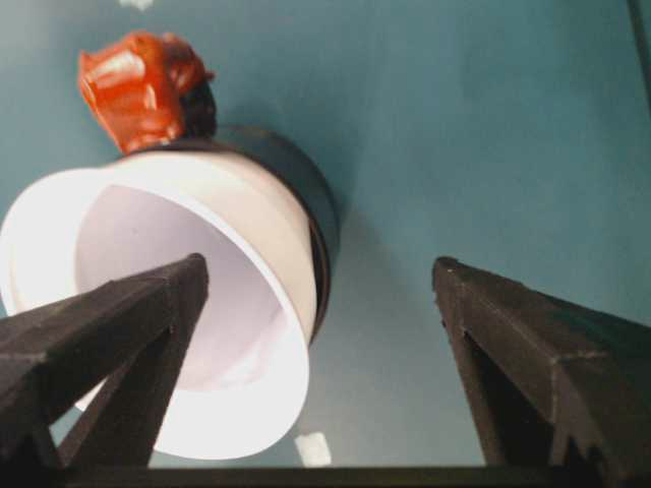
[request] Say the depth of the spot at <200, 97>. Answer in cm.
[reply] 19.0
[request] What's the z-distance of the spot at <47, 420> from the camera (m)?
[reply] 0.065
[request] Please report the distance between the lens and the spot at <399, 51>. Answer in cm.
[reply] 20.7
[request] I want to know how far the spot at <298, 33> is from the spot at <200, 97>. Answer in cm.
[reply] 4.2
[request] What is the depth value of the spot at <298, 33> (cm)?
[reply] 20.7
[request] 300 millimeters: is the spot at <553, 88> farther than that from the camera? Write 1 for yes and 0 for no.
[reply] 0
